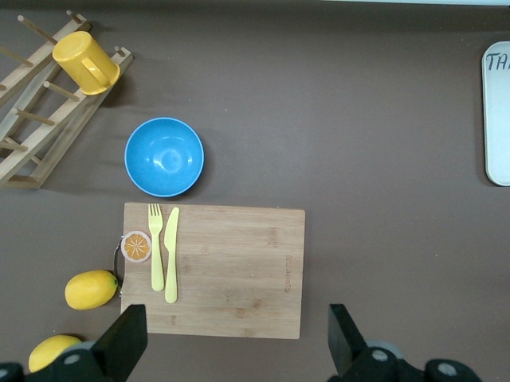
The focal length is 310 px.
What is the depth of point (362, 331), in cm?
57.2
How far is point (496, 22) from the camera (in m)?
0.572
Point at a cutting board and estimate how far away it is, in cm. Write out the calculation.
Location: (240, 254)
Edge pixels: (125, 267), (302, 274)
Span in pixels = sqrt((302 - 125)^2 + (274 - 267)^2) = 177 px
Actual span ≈ 32.3 cm
Distance from the camera = focal length * actual span / span in pixels = 310 * 32.3 / 177 = 56.6 cm
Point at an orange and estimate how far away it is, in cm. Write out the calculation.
Location: (135, 244)
Edge pixels: (136, 231), (136, 262)
Span in pixels = 262 - 231 = 31 px
Actual span ≈ 5.6 cm
Distance from the camera = focal length * actual span / span in pixels = 310 * 5.6 / 31 = 56.0 cm
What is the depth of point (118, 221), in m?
0.574
